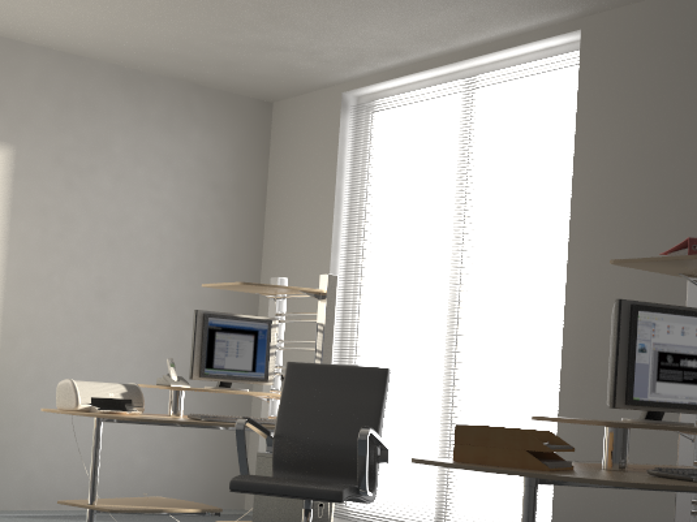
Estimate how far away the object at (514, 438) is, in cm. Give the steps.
Opposite edges: (454, 441), (572, 446)
Actual span ≈ 37.1 cm
Apparent span = √((572 − 454)² + (446 − 441)²) = 118 px
Focal length ≈ 1160 px
Depth = focal length × actual span ÷ apparent span = 1160 × 37.1 ÷ 118 = 364.7 cm
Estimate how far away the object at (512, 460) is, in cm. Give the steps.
Opposite edges: (453, 457), (572, 461)
Actual span ≈ 37.0 cm
Apparent span = √((572 − 453)² + (461 − 457)²) = 119 px
Depth = focal length × actual span ÷ apparent span = 1160 × 37.0 ÷ 119 = 360.7 cm
